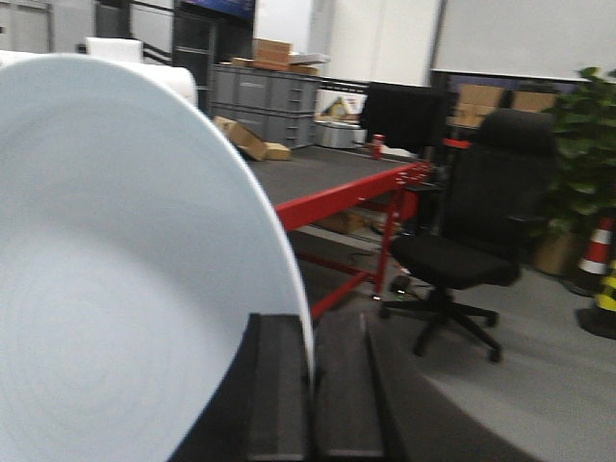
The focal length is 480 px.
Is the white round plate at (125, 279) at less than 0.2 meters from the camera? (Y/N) Y
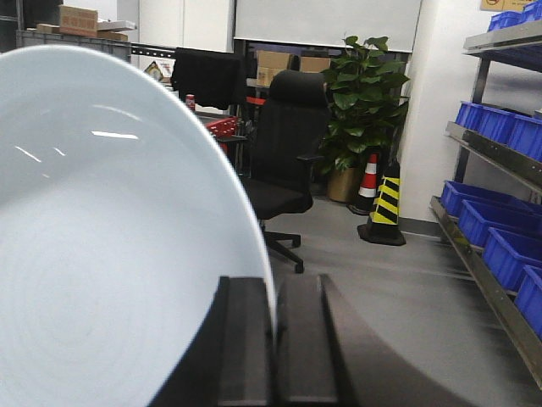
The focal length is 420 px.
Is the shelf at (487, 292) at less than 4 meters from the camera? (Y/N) Y
